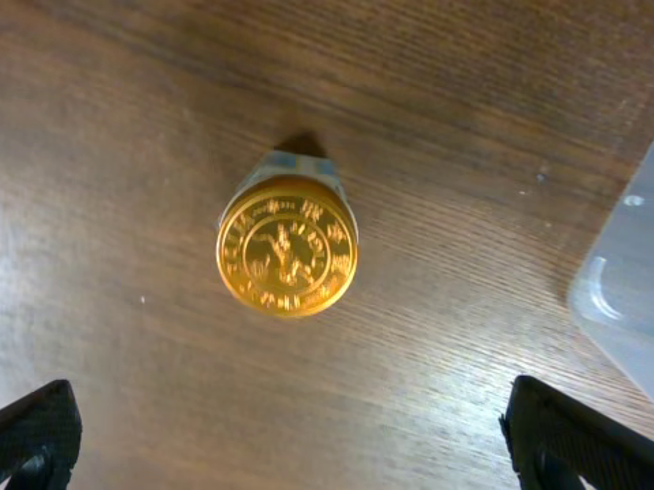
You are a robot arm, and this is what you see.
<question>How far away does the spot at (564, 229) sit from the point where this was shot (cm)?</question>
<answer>17.8 centimeters</answer>
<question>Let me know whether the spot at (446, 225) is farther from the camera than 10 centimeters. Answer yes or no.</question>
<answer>yes</answer>
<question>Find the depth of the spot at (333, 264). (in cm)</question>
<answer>12.1 centimeters</answer>
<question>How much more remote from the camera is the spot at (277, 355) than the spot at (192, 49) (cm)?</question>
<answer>4.5 centimeters</answer>
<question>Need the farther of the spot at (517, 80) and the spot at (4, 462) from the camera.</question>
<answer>the spot at (517, 80)</answer>
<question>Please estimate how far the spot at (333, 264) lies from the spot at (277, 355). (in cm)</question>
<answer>8.7 centimeters</answer>
